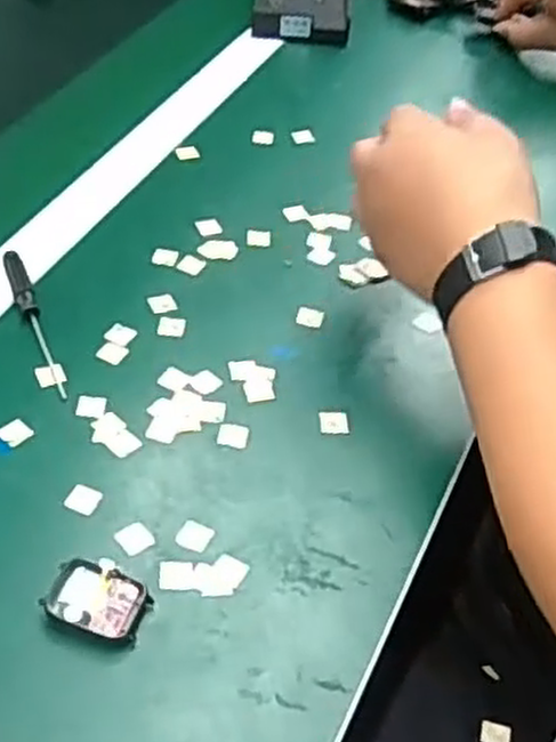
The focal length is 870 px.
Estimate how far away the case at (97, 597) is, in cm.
42.3
